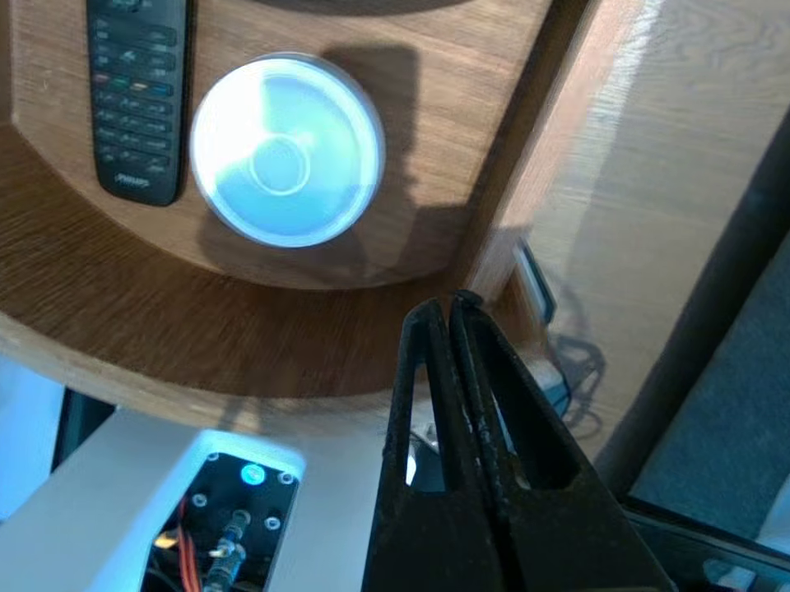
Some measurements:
> To grasp the white dish at (289, 151), what opening width is needed? [m]
0.081
> How far is it from the white dish at (289, 151) over to the drawer at (70, 330)? [m]
0.125
> How far does the drawer at (70, 330) lie from the point of view of this shot? [m]
0.234
